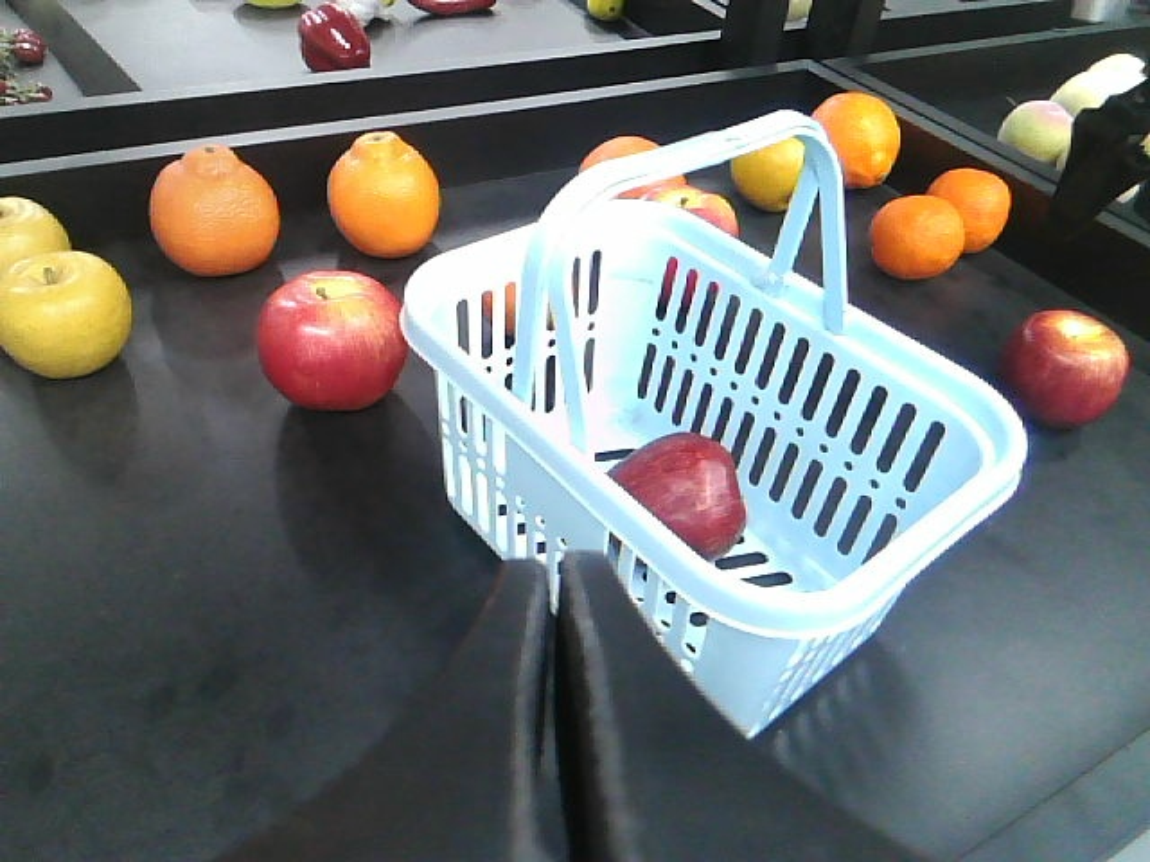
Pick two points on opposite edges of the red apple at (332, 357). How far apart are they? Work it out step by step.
Physical size: about 9.0 cm
Endpoints: (332, 272), (332, 410)
Size in pixels = 410 - 272 = 138 px
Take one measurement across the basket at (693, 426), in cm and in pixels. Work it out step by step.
Physical size: about 23.1 cm
Endpoints: (501, 558), (862, 312)
Size in pixels = sqrt((862 - 501)^2 + (558 - 312)^2) = 437 px
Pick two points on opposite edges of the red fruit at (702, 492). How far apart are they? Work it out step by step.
Physical size: about 6.9 cm
Endpoints: (646, 443), (743, 528)
Size in pixels = sqrt((743 - 646)^2 + (528 - 443)^2) = 129 px
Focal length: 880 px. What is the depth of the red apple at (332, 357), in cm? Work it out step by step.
Distance = focal length * physical size / size in pixels = 880 * 9.0 / 138 = 57.4 cm
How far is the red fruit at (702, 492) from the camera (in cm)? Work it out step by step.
Distance = focal length * physical size / size in pixels = 880 * 6.9 / 129 = 47.1 cm
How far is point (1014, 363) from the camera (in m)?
0.625
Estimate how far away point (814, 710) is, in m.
0.450
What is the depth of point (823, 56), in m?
1.065
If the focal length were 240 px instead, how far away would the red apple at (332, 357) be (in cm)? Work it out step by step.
Distance = focal length * physical size / size in pixels = 240 * 9.0 / 138 = 15.7 cm
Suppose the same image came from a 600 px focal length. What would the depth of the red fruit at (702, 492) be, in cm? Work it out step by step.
Distance = focal length * physical size / size in pixels = 600 * 6.9 / 129 = 32.1 cm
